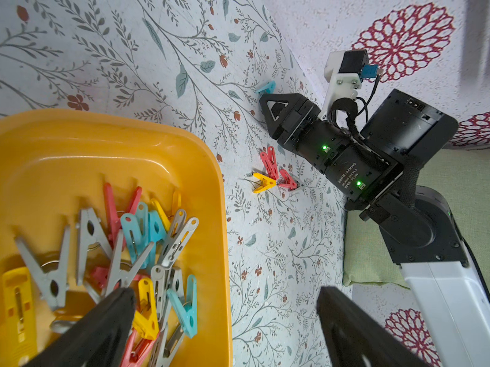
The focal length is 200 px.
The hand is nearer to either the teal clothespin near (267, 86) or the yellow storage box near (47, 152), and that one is the yellow storage box.
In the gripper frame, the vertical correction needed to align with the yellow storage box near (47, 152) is 3.9 cm up.
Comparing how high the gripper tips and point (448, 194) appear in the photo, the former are lower.
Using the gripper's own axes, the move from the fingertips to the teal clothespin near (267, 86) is 6.5 cm right, 6.7 cm up and 33.1 cm forward.
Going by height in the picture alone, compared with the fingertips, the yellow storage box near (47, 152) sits higher.
